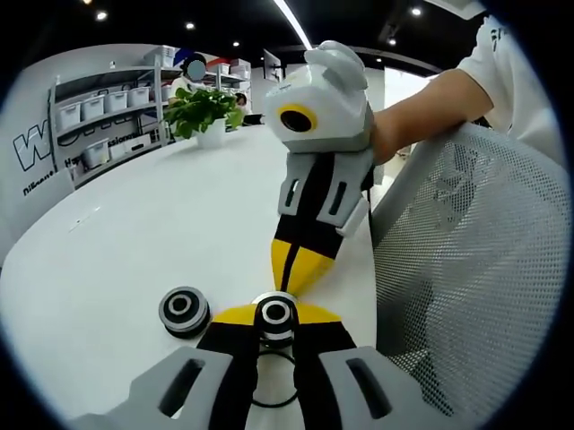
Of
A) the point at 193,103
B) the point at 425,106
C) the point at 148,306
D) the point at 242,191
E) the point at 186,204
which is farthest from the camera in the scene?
the point at 193,103

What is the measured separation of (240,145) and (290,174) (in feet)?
2.221

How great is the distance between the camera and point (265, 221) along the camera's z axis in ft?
0.839

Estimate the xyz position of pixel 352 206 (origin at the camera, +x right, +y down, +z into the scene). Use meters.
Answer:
(0.047, -0.008, 0.128)

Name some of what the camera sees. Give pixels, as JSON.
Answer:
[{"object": "thin loose black ring", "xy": [273, 394]}]

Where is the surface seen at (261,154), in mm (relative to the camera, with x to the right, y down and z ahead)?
(-74, -206, 584)

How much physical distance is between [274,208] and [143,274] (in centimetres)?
20.4

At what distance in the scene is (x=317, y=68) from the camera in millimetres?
98

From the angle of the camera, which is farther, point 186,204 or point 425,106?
point 186,204

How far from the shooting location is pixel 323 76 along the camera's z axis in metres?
0.097

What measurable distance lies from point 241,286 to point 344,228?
105 mm

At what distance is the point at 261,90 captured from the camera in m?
4.354

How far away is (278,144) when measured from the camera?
73.3 centimetres

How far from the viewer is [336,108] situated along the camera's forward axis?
0.343 feet

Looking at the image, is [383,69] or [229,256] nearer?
[229,256]

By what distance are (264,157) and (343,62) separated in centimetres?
48.6

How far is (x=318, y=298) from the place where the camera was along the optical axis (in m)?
0.152

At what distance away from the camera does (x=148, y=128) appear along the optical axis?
2035mm
